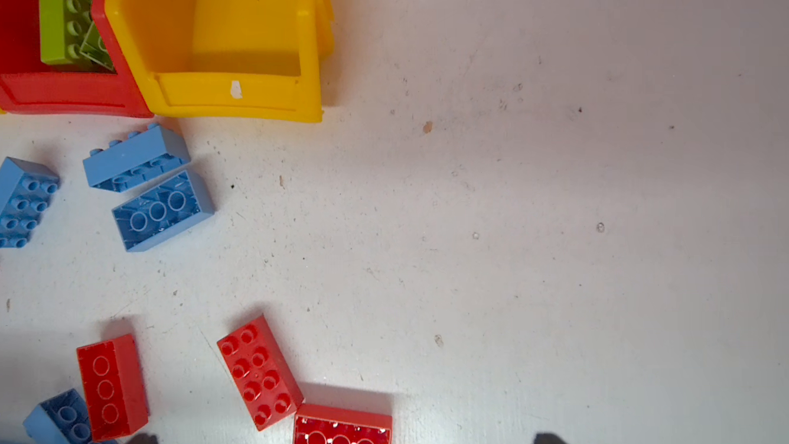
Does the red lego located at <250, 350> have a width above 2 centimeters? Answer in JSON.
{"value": true}

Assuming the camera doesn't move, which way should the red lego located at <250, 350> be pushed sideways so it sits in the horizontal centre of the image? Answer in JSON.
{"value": "right"}

